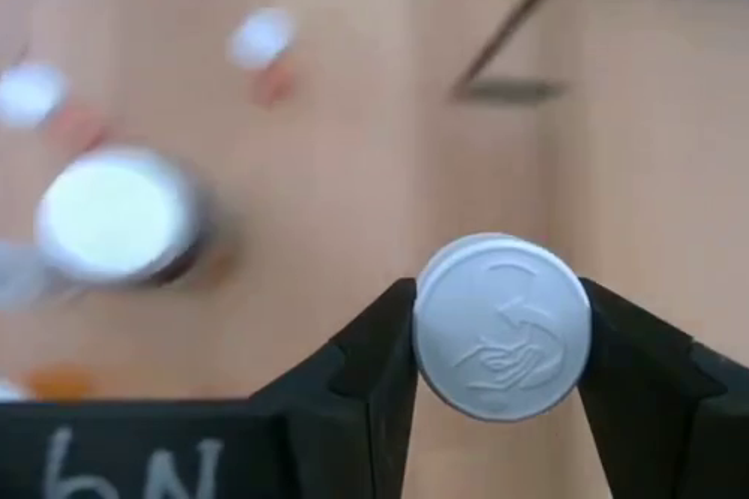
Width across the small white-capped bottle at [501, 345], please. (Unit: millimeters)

32 mm or so.

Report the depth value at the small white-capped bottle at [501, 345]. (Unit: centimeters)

The depth is 9.2 cm.

